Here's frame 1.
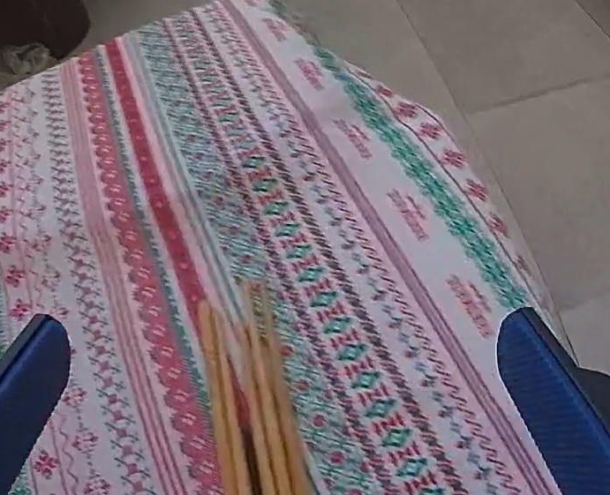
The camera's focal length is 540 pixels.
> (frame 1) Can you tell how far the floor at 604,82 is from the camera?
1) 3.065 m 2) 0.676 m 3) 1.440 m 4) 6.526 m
2)
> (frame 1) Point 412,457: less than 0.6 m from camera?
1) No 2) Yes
2)
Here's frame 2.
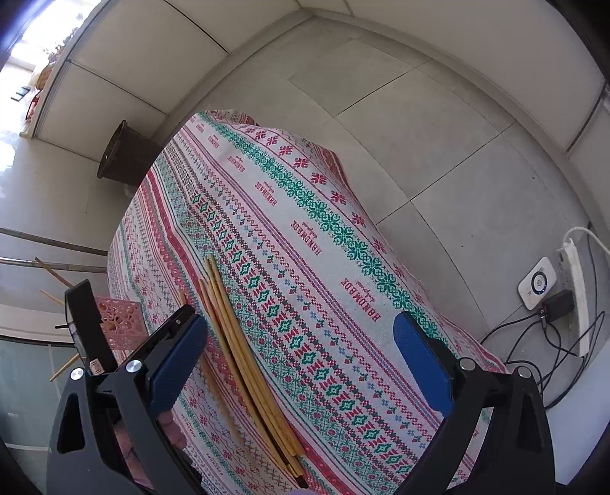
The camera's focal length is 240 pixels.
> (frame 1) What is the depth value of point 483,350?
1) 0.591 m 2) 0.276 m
2)
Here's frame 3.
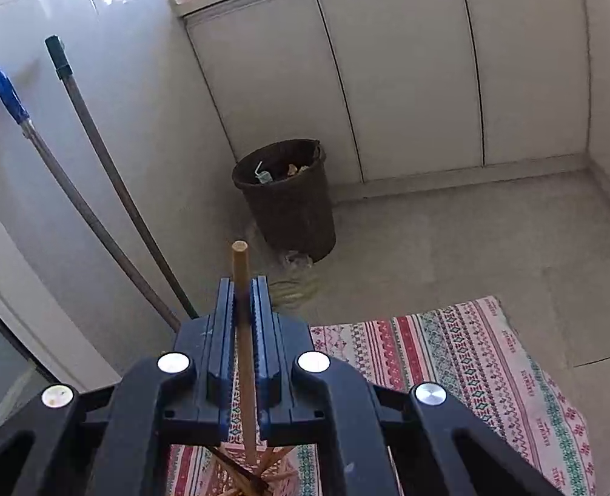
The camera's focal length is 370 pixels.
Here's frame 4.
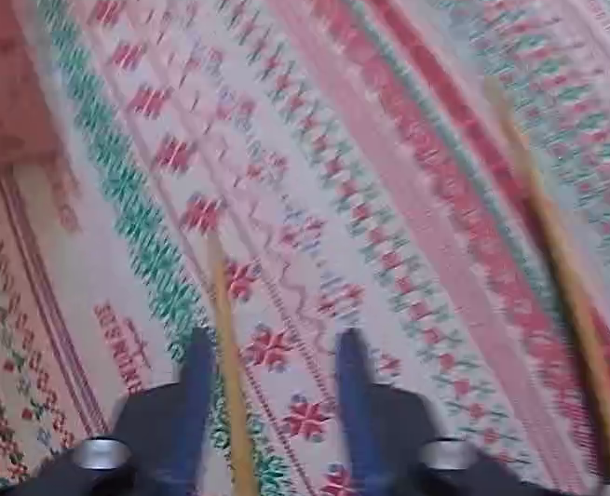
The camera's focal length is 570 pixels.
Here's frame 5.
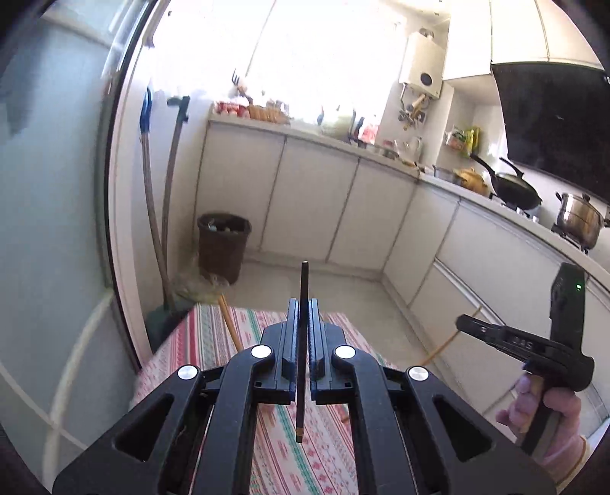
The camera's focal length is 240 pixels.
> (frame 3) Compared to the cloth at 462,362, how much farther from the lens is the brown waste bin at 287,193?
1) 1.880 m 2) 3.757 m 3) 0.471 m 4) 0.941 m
3)
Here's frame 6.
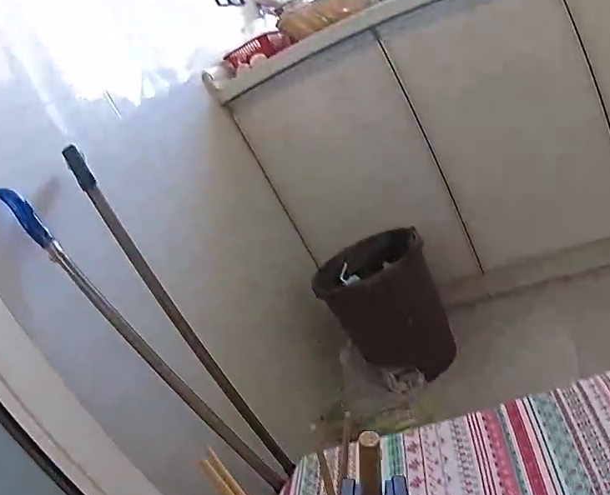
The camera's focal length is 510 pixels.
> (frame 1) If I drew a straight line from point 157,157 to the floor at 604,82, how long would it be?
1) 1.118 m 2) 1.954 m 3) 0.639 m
3)
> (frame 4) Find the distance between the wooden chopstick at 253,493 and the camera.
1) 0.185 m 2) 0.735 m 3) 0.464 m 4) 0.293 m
1)
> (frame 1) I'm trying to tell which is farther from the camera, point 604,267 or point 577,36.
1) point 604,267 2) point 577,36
2)
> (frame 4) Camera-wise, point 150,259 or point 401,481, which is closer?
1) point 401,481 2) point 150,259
1)
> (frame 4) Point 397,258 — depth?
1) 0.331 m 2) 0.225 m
2)
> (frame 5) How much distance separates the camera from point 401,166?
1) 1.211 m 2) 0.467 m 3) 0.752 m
1)
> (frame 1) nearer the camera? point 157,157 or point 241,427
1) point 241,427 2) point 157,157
1)
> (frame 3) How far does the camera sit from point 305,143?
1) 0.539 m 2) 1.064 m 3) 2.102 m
2)
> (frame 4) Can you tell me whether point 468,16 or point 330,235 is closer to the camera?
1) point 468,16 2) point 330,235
2)
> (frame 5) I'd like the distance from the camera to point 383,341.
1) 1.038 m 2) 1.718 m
1)
